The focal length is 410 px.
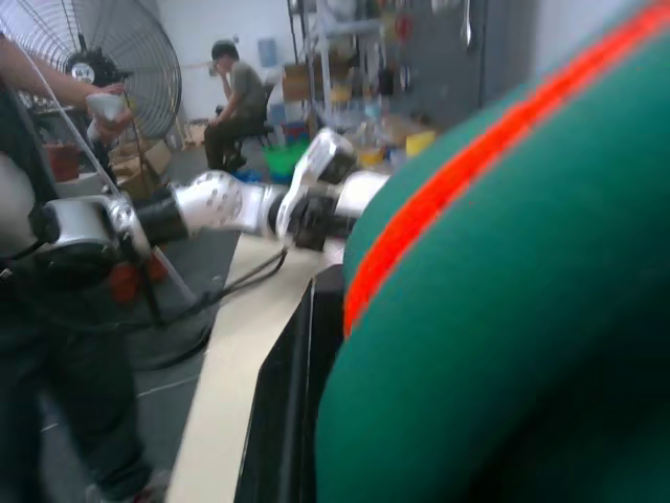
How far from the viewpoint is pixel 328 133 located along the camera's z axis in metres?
0.394

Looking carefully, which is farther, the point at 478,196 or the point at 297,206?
the point at 297,206

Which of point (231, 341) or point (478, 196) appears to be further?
point (231, 341)

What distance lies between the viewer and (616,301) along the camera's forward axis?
4.8 centimetres

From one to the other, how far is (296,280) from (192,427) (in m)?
0.201

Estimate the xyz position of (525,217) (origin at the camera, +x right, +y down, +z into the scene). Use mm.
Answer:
(24, -4, 50)

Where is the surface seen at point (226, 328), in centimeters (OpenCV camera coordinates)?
(-10.2, 7.7, 40.9)

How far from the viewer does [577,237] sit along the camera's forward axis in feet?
0.156

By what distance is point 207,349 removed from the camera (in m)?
0.384

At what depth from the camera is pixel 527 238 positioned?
1.96 inches

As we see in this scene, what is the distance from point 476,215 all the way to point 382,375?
0.026 meters

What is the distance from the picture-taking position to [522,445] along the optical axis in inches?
2.45

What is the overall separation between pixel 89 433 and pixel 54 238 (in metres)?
0.683

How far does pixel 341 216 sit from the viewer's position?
0.375m

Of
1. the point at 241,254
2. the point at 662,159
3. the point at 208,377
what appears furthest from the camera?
the point at 241,254

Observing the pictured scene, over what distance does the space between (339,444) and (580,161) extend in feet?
0.167

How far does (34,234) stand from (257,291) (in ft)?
0.700

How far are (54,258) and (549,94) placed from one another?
0.402 meters

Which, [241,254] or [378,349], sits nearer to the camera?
[378,349]

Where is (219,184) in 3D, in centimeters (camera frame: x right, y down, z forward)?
(-11.3, -6.7, 42.1)

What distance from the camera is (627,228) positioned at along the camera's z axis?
0.046 m

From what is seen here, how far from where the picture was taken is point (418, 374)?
0.056m

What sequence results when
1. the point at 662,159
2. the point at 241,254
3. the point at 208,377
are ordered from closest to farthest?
the point at 662,159
the point at 208,377
the point at 241,254
